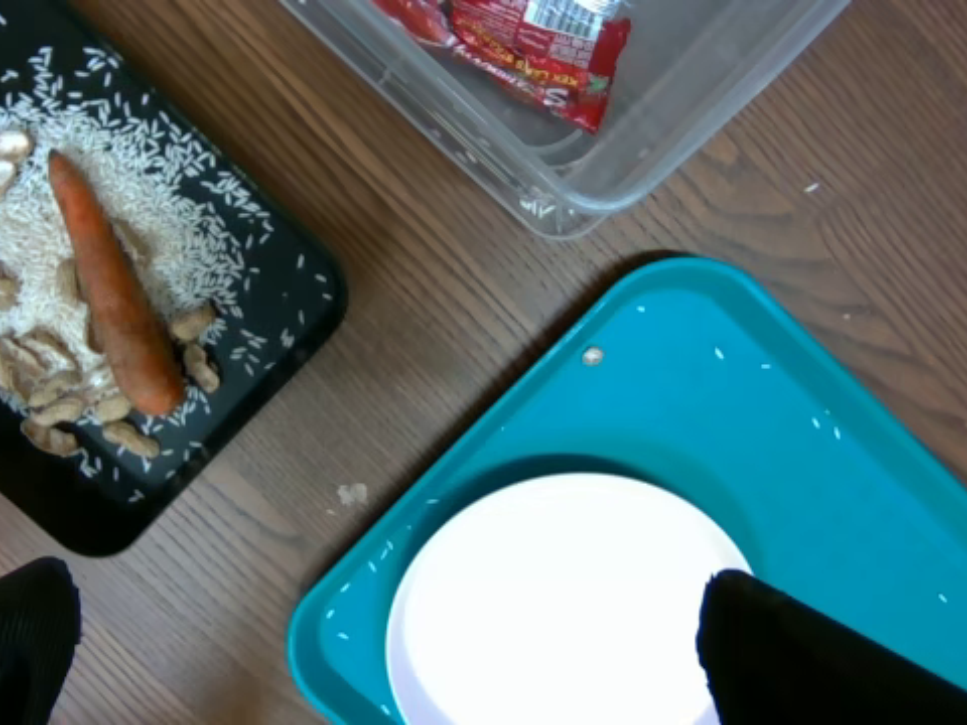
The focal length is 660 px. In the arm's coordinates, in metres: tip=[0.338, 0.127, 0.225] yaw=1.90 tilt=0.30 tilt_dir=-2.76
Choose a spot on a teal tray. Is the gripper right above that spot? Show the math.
Teal tray: pixel (718, 411)
Where the gripper would land: (397, 361)
Error right in the picture ≈ 0.156 m
Error up in the picture ≈ -0.022 m
Picture right, in the arm's axes = (cos(yaw), sin(yaw)) = (cos(1.90), sin(1.90)) = (-0.323, 0.946)
Picture up, in the arm's axes = (-sin(yaw), cos(yaw)) = (-0.946, -0.323)
Move = error right × picture right + error up × picture up = 0.156 × (-0.323, 0.946) + (-0.022) × (-0.946, -0.323) = (-0.030, 0.155) m
Goal = tip + move = (0.338, 0.127) + (-0.030, 0.155) = (0.308, 0.282) m
Distance to move = √((-0.030)² + 0.155²) = 0.158 m
Lined up (within 0.02 m)? 0.158 ≥ 0.02, so no
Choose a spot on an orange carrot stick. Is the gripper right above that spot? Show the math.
Orange carrot stick: pixel (131, 335)
Where the gripper would land: (397, 361)
Error right in the picture ≈ -0.122 m
Error up in the picture ≈ 0.014 m
Picture right, in the arm's axes = (cos(yaw), sin(yaw)) = (cos(1.90), sin(1.90)) = (-0.323, 0.946)
Picture up, in the arm's axes = (-sin(yaw), cos(yaw)) = (-0.946, -0.323)
Move = error right × picture right + error up × picture up = -0.122 × (-0.323, 0.946) + 0.014 × (-0.946, -0.323) = (0.026, -0.120) m
Goal = tip + move = (0.338, 0.127) + (0.026, -0.120) = (0.364, 0.007) m
Distance to move = √(0.026² + (-0.120)²) = 0.123 m
Lined up (within 0.02 m)? 0.123 ≥ 0.02, so no
